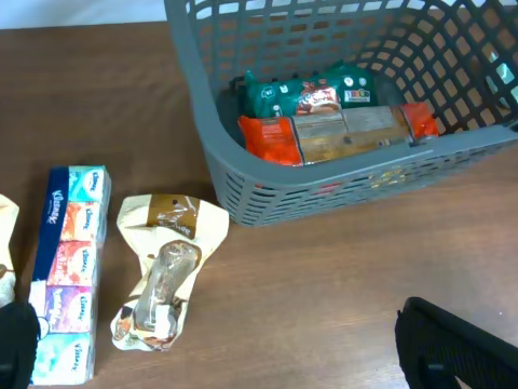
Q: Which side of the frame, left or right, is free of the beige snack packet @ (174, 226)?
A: right
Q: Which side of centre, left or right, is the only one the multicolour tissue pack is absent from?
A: right
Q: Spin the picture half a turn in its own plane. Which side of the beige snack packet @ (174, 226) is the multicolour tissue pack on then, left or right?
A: right
